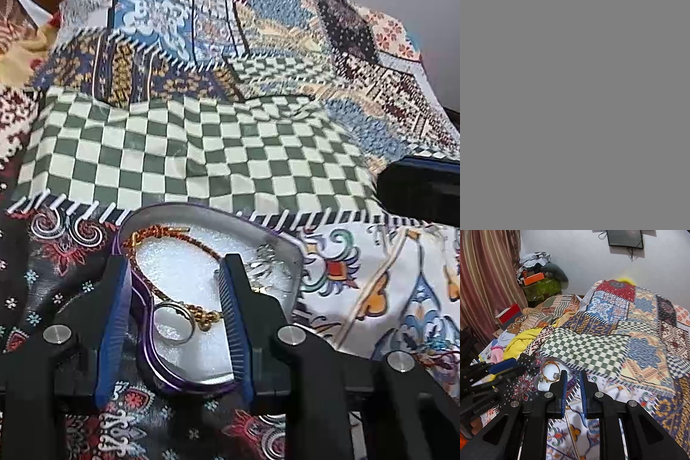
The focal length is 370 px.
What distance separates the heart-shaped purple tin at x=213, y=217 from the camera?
20.4 centimetres
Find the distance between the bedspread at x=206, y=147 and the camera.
25.8 centimetres
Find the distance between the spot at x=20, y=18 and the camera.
62.5 centimetres
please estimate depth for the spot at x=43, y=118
22.4 centimetres
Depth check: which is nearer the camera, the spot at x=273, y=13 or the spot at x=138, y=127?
the spot at x=138, y=127
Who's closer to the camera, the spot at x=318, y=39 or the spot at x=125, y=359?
the spot at x=125, y=359
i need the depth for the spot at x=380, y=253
23.3 centimetres
